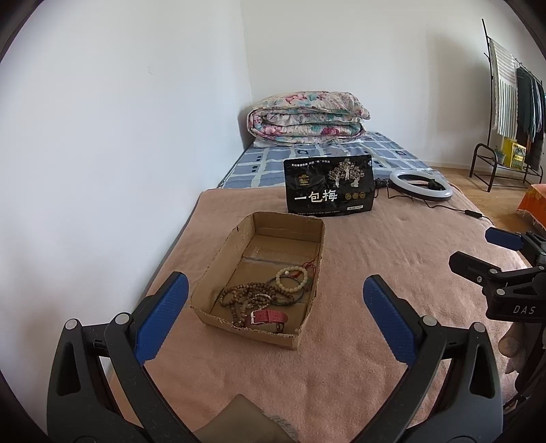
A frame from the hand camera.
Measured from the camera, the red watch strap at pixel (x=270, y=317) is 252 mm away.
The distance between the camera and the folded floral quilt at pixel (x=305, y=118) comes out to 1136 mm.
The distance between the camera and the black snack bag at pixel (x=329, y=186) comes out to 521 mm.
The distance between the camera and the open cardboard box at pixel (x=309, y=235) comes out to 449 mm.
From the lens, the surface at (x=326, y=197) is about 524 mm away.
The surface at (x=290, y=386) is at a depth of 212 mm.
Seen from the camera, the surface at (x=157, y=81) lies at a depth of 392 mm.
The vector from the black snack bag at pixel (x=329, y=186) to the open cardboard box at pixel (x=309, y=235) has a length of 153 mm.
